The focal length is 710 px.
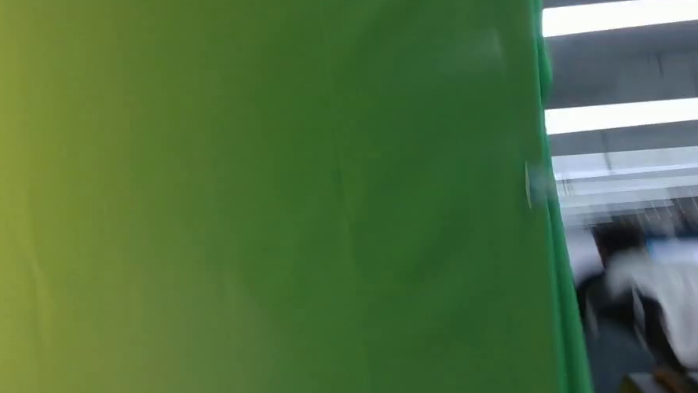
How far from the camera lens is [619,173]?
4.47 metres

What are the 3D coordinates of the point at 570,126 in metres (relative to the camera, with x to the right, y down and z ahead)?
(1.437, -0.454, 4.567)

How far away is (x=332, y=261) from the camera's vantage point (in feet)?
1.92

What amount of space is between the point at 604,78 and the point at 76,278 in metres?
4.40

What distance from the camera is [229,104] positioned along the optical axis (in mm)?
593

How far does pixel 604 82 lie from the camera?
452.0 centimetres

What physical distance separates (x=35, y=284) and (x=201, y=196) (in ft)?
0.54

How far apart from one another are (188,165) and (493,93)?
254 mm

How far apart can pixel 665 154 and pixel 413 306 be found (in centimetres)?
438.3

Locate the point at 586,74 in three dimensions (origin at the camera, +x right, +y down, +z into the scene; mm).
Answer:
(1520, -785, 4526)

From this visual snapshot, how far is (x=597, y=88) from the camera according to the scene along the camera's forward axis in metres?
4.53

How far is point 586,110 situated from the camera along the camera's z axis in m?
4.55

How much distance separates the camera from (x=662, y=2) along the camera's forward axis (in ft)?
14.03

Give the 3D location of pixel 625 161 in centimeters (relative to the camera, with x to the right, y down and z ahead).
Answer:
(177.0, -22.7, 447.0)

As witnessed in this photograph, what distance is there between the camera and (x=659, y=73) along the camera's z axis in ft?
14.63

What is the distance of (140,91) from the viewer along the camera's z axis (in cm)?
60.4

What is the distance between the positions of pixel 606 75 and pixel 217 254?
4368mm
